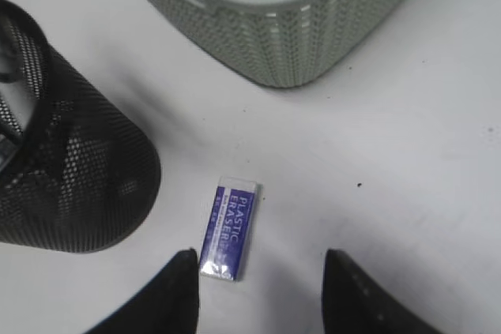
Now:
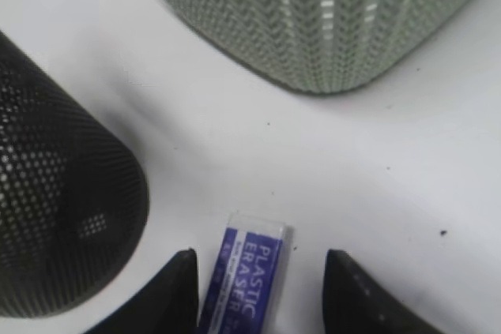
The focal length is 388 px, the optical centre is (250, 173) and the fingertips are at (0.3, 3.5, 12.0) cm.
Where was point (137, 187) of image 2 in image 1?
[152, 158]
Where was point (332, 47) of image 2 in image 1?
[281, 55]
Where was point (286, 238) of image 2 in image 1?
[257, 192]
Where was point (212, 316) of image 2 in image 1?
[211, 242]
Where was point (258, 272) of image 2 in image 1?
[239, 214]
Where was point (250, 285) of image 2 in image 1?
[234, 223]
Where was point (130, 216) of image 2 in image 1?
[150, 180]
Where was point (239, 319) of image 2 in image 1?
[228, 244]
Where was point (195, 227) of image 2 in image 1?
[195, 185]
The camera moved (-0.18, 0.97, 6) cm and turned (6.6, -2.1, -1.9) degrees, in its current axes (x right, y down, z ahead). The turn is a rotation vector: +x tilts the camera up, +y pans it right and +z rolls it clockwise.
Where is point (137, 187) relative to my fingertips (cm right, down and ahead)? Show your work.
Match in image 1: (152, 158)
Lens distortion: small
Without the rotation = (152, 158) rotated by (-6.6, 2.1, 1.9) degrees = (167, 200)
Shift in x = 167 - 137 = 30 px
Pixels from centre = 167 - 250 = -83 px
Depth = (focal length · move right - pixels from centre · move ahead) / shift = (388 · (-0.18) - (-83) · 6) / 30 = (-69.84 - (-498)) / 30 = 428.16 / 30 = 14.3 cm
Right of the camera = (x - centre x) · depth / focal length = (137 - 250) · 14.3 / 388 = -4.2 cm
Down from the camera = (y - centre y) · depth / focal length = (187 - 173) · 14.3 / 388 = 0.5 cm
Offset = (right, down, depth) - fingertips = (-4.2, 0.5, 14.3) - (0.3, 3.5, 12.0) = (-4.5, -3.0, 2.3) cm
Is that point where the fingertips would close? no
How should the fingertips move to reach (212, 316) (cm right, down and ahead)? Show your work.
Match in image 1: (211, 242)
Lens distortion: small
Without the rotation = (211, 242) rotated by (-6.6, 2.1, 1.9) degrees = (221, 288)
Shift in y = 288 - 316 = -28 px
Pixels from centre = 288 - 173 = 115 px
Depth = (focal length · move down - pixels from centre · move ahead) / shift = (388 · 0.97 - 115 · 6) / (-28) = (376.36 - 690) / (-28) = -313.64 / (-28) = 11.2 cm
Right of the camera = (x - centre x) · depth / focal length = (212 - 250) · 11.2 / 388 = -1.1 cm
Down from the camera = (y - centre y) · depth / focal length = (316 - 173) · 11.2 / 388 = 4.1 cm
Offset = (right, down, depth) - fingertips = (-1.1, 4.1, 11.2) - (0.3, 3.5, 12.0) = (-1.4, 0.6, -0.8) cm
Is that point where the fingertips would close? yes
